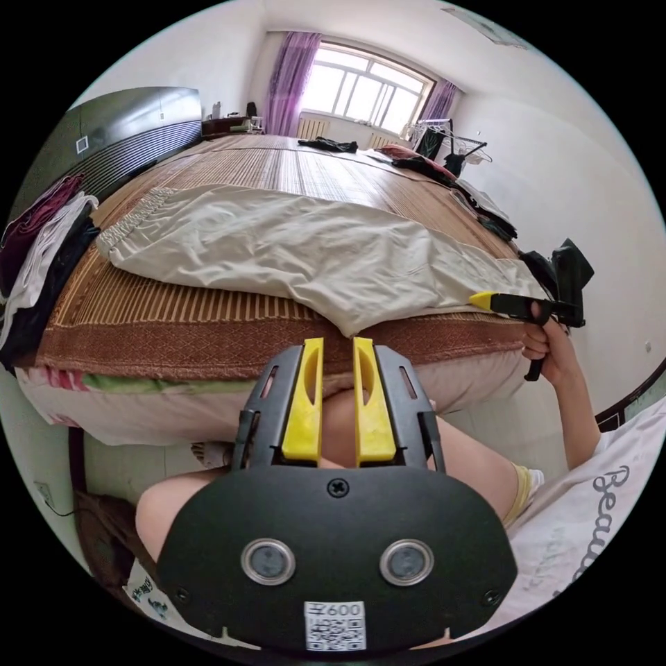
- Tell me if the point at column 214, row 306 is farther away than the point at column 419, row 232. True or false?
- false
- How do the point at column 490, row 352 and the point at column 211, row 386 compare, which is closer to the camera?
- the point at column 211, row 386
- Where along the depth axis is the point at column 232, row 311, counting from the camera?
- 235 millimetres
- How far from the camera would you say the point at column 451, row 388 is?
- 315 millimetres
